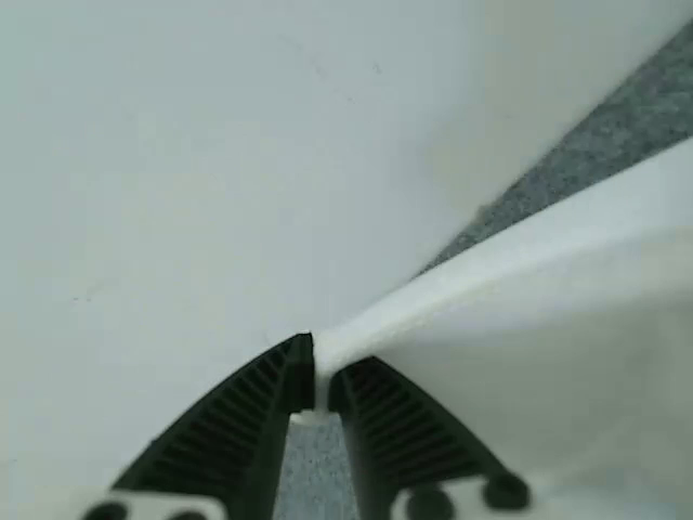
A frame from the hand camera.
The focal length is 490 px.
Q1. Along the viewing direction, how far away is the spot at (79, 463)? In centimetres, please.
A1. 40.0 centimetres

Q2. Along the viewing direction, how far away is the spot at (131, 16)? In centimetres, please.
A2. 25.2 centimetres

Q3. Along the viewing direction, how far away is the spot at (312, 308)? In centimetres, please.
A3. 36.1 centimetres

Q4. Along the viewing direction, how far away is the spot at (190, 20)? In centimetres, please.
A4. 25.6 centimetres

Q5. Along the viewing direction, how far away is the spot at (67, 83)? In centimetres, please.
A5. 26.3 centimetres

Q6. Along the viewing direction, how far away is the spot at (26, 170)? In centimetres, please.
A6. 28.0 centimetres

